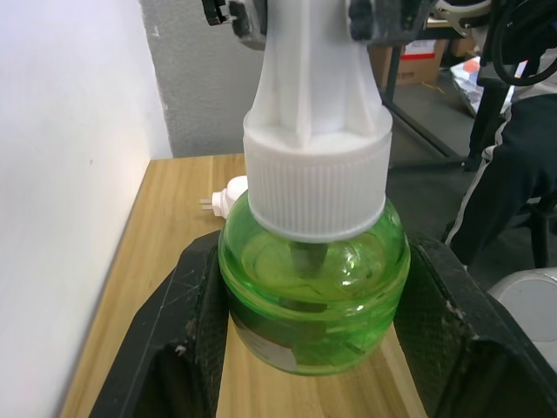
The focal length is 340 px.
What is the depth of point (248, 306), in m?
0.067
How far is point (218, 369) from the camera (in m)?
0.069
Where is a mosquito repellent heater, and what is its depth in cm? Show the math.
Position in the image: (228, 193)
Opposite edges: (214, 213), (240, 176)
Span in pixels = sqrt((240 - 214)^2 + (213 - 176)^2) = 45 px
True span: about 5.1 cm
Distance = focal length * true span / span in pixels = 340 * 5.1 / 45 = 38.5 cm
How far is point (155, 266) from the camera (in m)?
0.335
